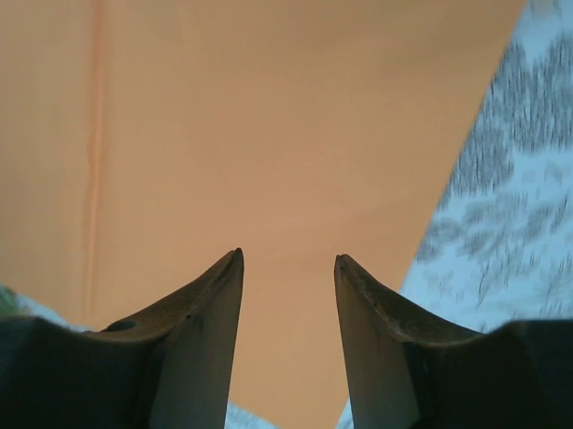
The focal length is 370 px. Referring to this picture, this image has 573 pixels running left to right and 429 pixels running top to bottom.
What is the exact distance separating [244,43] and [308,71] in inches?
1.91

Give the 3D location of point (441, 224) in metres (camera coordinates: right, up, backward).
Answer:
(0.101, -0.006, -0.236)

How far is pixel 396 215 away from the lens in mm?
244

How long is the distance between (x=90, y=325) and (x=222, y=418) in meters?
0.360

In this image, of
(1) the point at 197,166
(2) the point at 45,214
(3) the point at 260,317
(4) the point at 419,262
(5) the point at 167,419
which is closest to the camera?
(5) the point at 167,419

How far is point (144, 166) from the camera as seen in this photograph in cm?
30.6

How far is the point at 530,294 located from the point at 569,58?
0.139 m

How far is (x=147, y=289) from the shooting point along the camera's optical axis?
0.354 metres

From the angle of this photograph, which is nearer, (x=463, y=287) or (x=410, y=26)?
(x=410, y=26)

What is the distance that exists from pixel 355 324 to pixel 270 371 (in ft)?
0.845

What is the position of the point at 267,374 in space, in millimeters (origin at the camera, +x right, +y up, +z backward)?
(-17, -146, -335)

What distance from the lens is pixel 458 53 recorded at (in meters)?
0.202

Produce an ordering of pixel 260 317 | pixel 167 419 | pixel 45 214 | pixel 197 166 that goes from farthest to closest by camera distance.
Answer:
pixel 45 214, pixel 260 317, pixel 197 166, pixel 167 419

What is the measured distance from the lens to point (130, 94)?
11.33 inches

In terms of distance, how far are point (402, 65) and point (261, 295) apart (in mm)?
202

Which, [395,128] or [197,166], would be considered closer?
[395,128]

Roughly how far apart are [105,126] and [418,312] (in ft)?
0.994

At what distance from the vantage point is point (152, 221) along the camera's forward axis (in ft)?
1.059

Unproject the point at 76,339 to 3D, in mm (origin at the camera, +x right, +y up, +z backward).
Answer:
(-24, -14, -42)

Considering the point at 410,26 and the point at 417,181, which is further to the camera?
the point at 417,181

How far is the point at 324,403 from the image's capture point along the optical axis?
32.2 centimetres

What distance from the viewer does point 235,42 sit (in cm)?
24.5

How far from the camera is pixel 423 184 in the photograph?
232mm
